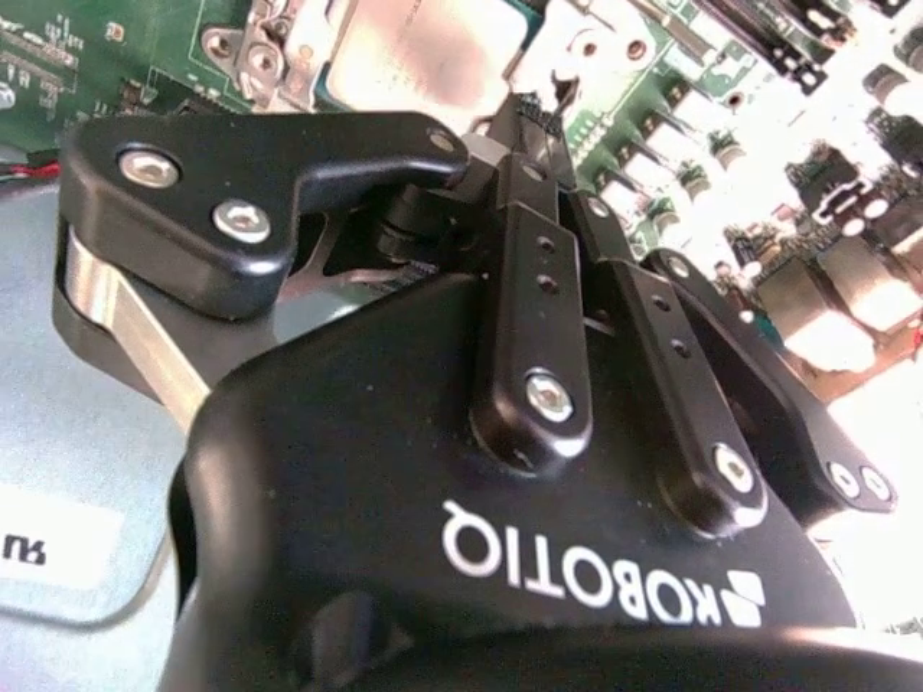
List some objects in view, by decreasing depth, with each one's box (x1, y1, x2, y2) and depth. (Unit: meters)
green circuit board: [567, 0, 773, 187], 0.159 m
green circuit board: [0, 0, 249, 150], 0.155 m

